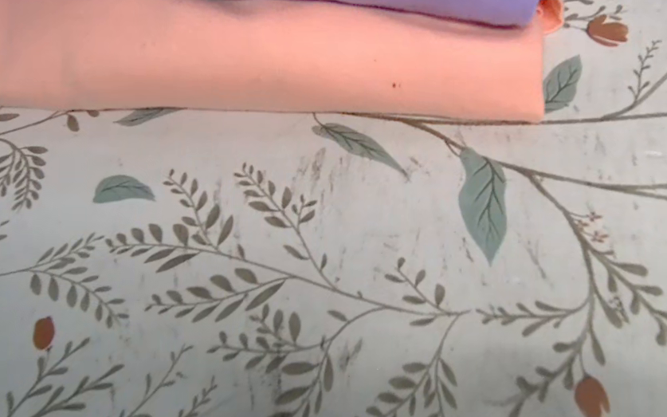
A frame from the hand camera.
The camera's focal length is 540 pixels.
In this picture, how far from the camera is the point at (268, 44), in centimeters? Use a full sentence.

The depth of the point at (268, 44) is 17.2 cm.

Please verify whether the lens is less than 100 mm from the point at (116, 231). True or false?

False.

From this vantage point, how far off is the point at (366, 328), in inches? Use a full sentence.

The point at (366, 328) lies at roughly 6.0 in from the camera.

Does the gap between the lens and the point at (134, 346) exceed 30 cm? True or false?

False.

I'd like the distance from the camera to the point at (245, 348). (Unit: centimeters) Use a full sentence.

From the lens, the point at (245, 348) is about 15.7 cm away.

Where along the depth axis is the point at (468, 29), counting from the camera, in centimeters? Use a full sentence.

The point at (468, 29) appears at a camera distance of 16.0 cm.

